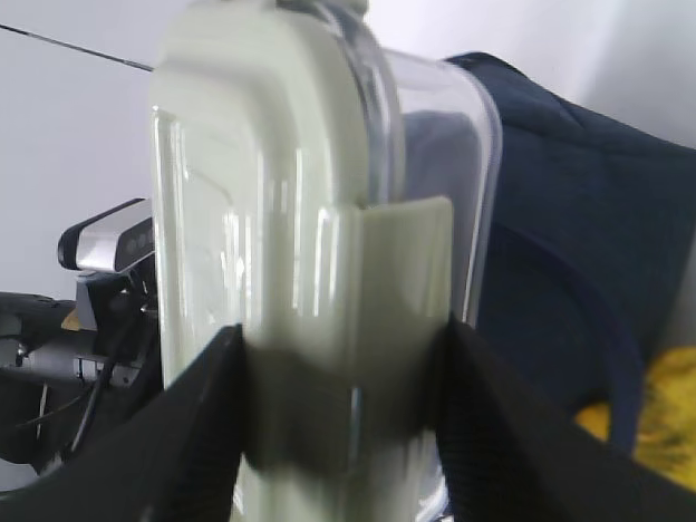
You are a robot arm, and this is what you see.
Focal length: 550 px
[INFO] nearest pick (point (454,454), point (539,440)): point (539,440)
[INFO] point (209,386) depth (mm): 90
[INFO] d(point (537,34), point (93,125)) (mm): 569
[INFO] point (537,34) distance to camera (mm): 453
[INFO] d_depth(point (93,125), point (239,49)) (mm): 629
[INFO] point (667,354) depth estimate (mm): 276
